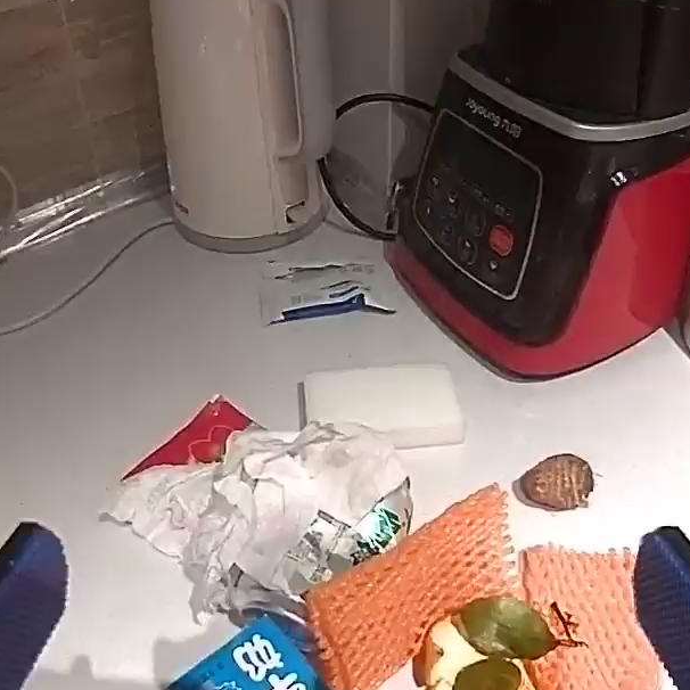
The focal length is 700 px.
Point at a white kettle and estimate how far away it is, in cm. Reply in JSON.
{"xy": [237, 9], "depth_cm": 46.2}
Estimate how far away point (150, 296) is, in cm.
57.4
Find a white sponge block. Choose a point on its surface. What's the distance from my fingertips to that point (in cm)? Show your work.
Where the fingertips would meet: pixel (347, 531), depth ≈ 13.1 cm
White sponge block: pixel (408, 404), depth ≈ 46.2 cm
Forward = object depth − fingertip depth = 46.2 − 13.1 = 33.1 cm
Right of the fingertips ≈ 4.0 cm
Down from the fingertips ≈ 0.2 cm
Straight-line distance = √(forward² + right² + down²) = √(33.1² + 4.0² + 0.2²) = 33.3 cm
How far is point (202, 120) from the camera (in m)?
0.533
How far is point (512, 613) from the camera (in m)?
0.350
